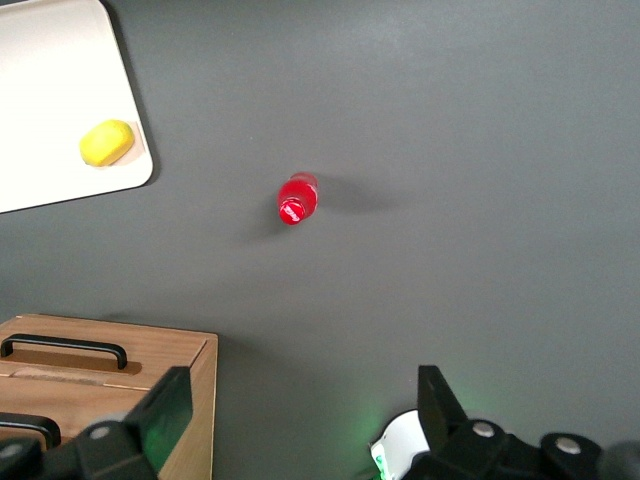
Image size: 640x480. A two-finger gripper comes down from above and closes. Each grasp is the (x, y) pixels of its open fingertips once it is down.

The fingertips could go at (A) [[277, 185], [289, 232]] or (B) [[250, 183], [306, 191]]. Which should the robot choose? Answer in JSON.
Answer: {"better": "A", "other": "slips"}

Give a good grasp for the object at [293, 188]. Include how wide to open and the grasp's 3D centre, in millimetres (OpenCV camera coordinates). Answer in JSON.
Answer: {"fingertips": [[292, 178], [300, 233]], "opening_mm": 65, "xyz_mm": [-33, -40, 456]}

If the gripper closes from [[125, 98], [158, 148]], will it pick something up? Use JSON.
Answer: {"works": false, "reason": "misses"}

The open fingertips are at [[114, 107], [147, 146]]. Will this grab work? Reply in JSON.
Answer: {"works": false, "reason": "slips"}

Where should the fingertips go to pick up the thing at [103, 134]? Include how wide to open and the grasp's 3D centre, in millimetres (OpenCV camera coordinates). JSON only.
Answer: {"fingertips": [[92, 124], [125, 163]], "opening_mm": 68, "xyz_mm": [-312, -140, 555]}

